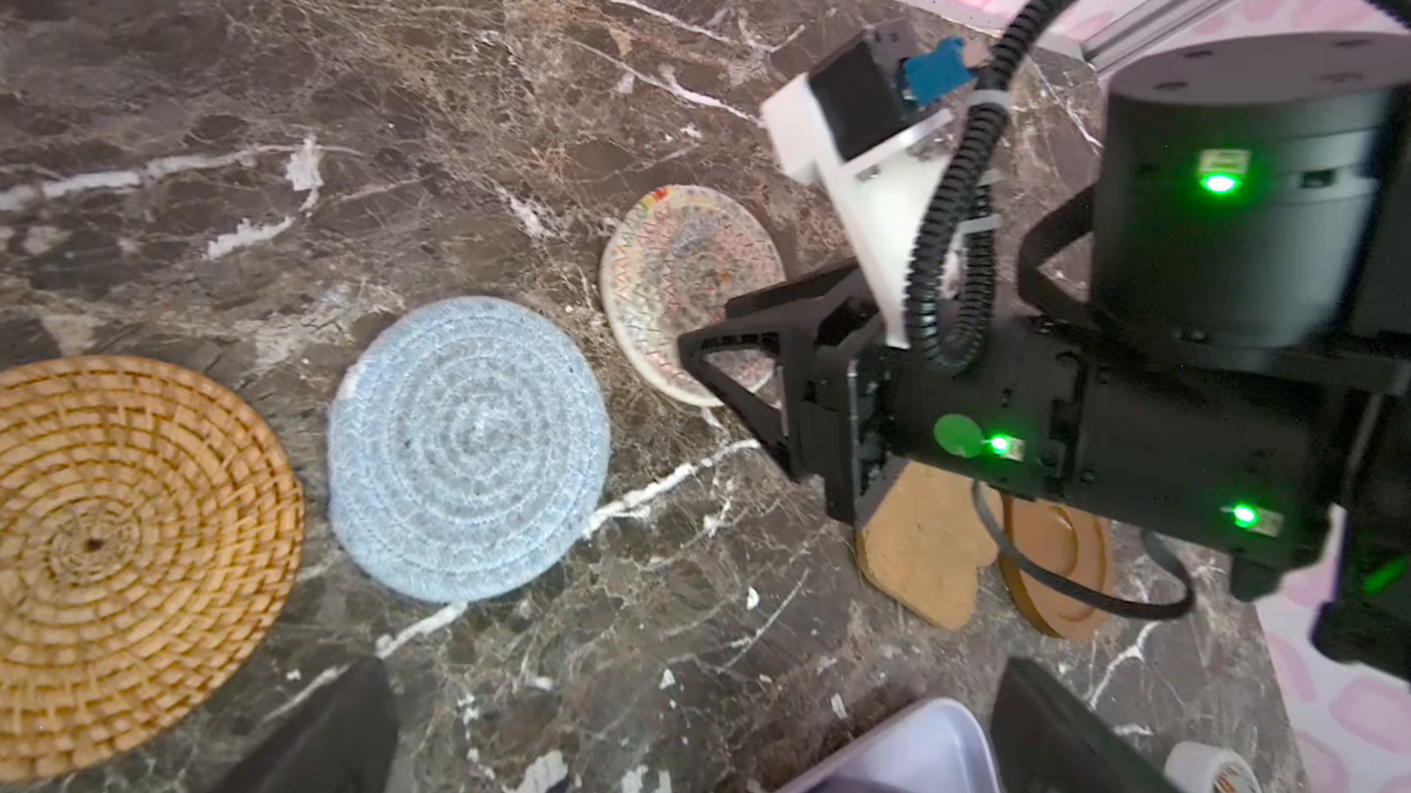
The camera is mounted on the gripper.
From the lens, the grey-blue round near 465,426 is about 24 cm away.
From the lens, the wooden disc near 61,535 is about 18 cm away.
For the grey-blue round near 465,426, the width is 10 cm.
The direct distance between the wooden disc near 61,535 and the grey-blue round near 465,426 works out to 11 cm.
